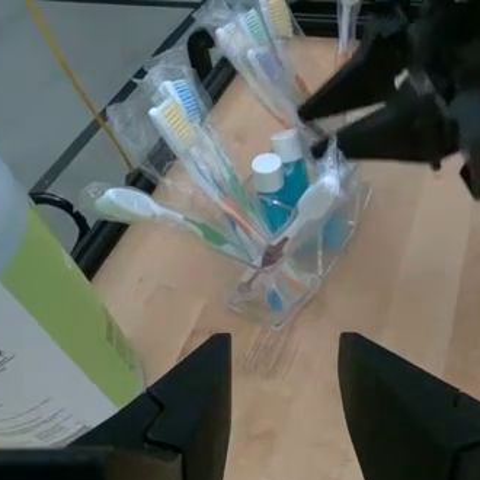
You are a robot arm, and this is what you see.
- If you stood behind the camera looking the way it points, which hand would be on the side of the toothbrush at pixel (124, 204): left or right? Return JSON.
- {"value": "left"}
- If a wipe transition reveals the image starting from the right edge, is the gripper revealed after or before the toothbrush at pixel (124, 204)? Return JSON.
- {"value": "before"}
